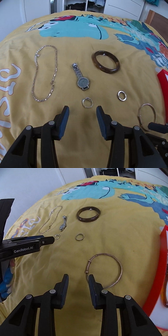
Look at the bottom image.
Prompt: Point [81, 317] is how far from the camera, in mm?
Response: Around 98 mm.

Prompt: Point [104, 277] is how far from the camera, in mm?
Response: Around 127 mm.

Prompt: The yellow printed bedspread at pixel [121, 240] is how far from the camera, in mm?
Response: Around 155 mm.

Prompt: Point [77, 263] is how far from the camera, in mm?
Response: Around 153 mm.

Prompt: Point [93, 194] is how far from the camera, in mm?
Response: Around 310 mm.

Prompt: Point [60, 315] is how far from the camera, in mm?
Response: Around 103 mm.

